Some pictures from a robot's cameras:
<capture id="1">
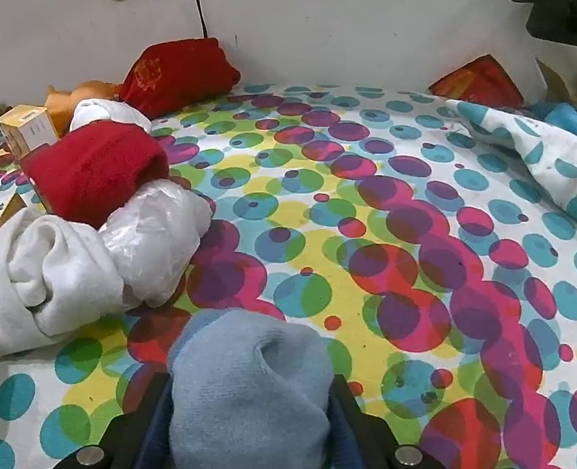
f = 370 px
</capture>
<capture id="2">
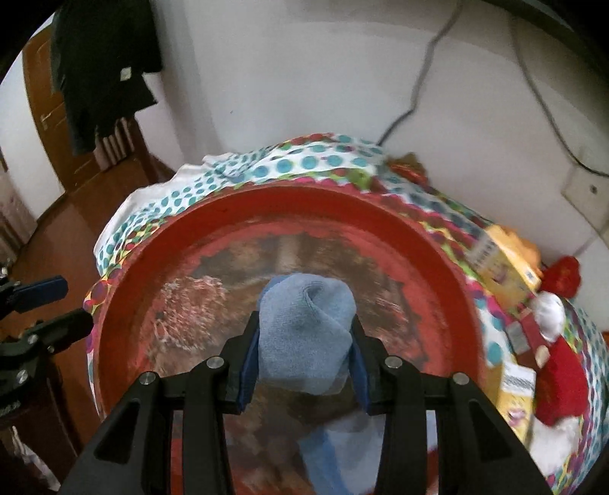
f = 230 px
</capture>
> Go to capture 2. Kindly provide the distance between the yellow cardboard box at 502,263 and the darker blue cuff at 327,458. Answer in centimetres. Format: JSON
{"estimate_cm": 23.5}
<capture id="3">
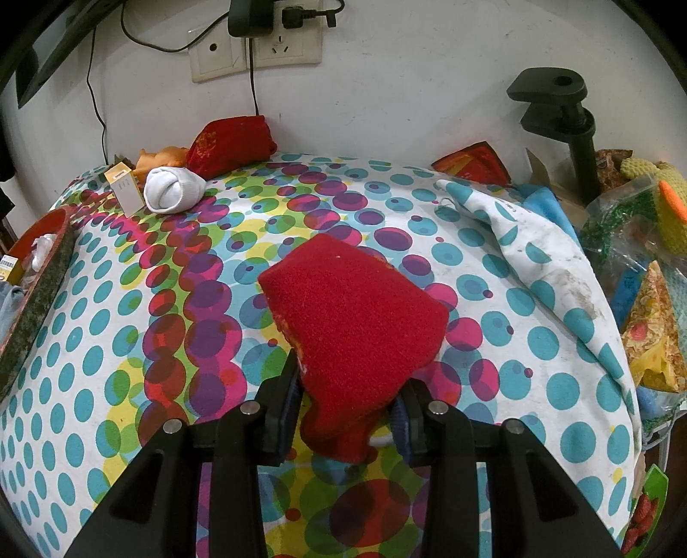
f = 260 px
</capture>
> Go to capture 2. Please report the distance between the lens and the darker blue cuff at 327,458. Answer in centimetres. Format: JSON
{"estimate_cm": 10.1}
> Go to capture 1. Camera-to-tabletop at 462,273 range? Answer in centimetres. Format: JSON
{"estimate_cm": 16.0}
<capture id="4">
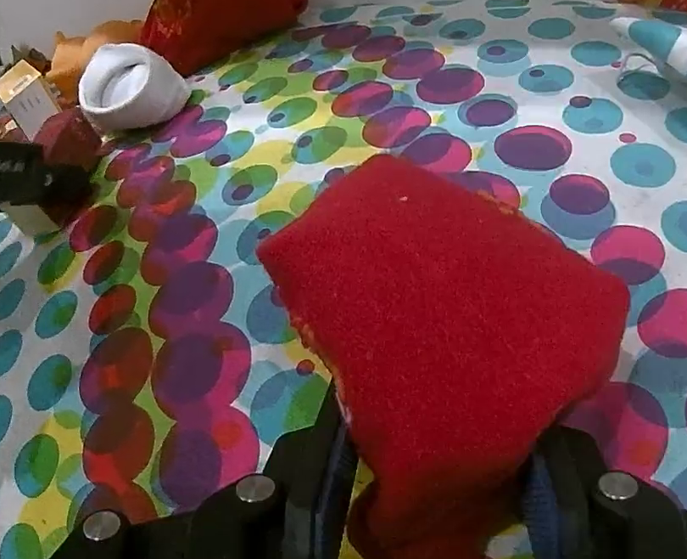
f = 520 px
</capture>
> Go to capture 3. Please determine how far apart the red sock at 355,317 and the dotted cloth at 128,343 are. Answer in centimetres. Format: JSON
{"estimate_cm": 15.0}
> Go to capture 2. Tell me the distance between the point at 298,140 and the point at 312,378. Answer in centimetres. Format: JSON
{"estimate_cm": 34.9}
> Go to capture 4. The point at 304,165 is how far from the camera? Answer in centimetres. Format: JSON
{"estimate_cm": 20.5}
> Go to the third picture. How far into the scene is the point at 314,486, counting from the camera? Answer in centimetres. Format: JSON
{"estimate_cm": 8.9}
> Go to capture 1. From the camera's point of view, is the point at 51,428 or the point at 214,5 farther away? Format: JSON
{"estimate": "point at 214,5"}
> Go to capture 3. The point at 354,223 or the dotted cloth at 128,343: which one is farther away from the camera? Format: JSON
{"estimate": "point at 354,223"}
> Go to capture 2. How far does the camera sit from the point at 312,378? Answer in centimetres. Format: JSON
{"estimate_cm": 9.2}
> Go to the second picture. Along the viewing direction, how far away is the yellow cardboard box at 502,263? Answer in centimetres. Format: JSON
{"estimate_cm": 17.8}
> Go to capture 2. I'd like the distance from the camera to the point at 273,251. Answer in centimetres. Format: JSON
{"estimate_cm": 23.4}
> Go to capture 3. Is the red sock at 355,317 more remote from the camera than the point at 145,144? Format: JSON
{"estimate": false}
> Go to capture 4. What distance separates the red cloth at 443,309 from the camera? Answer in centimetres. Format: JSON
{"estimate_cm": 9.3}
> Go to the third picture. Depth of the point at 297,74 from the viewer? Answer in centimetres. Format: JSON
{"estimate_cm": 20.8}
